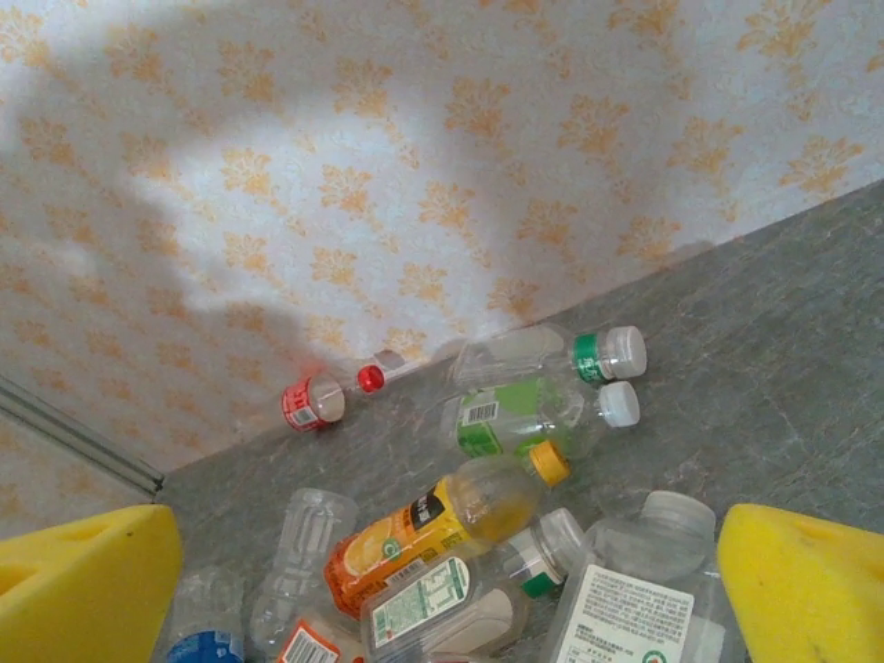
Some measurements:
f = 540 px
**Question:** To set a cup at the far left of the pair in the image, next to which object should it go, the white-labelled bottle at pixel (642, 594) or the orange juice bottle at pixel (479, 504)?
**Answer:** the orange juice bottle

**Question:** In image pixel coordinates, with x growing rightward, does the white-labelled bottle at pixel (642, 594) have a smaller x value than the orange juice bottle at pixel (479, 504)?
**Answer:** no

**Question:** Treating the picture as a map oriented with south at the top, which is further south: the orange juice bottle at pixel (479, 504) or the white label at pixel (627, 620)?
**Answer:** the orange juice bottle

